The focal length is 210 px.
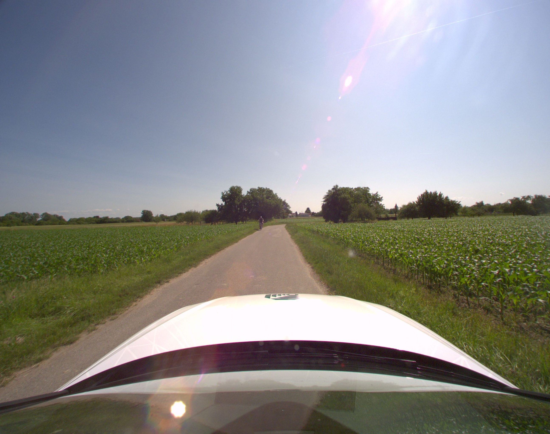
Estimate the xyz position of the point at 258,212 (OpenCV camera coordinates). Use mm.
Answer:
(-6593, -1011, 67217)

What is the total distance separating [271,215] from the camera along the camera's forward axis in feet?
222

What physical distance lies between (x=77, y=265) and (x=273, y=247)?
8262 millimetres

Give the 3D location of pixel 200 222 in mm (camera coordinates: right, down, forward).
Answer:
(-28621, 2472, 75071)

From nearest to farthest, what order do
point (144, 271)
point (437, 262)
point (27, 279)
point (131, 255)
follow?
1. point (437, 262)
2. point (144, 271)
3. point (27, 279)
4. point (131, 255)

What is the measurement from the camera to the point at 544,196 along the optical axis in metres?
64.8

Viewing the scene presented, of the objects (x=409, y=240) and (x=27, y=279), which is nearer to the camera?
(x=27, y=279)

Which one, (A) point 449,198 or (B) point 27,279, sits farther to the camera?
(A) point 449,198

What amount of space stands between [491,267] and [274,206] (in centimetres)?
5926

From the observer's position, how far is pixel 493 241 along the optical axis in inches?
480

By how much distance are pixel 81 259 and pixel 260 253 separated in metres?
9.04

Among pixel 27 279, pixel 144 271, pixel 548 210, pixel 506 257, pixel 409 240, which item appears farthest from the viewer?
pixel 548 210

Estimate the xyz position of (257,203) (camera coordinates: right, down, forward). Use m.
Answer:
(-6.73, -3.95, 66.38)

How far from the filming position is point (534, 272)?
464 centimetres

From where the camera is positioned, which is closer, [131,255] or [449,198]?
[131,255]

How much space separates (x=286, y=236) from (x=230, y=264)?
998 cm

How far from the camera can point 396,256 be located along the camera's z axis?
8048 mm

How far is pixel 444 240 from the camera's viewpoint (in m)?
11.5

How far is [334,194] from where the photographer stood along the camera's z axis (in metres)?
54.0

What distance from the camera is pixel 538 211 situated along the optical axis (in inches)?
2579

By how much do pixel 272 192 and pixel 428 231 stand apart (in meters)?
56.2

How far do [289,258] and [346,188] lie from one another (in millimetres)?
53129

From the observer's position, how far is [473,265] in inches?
207
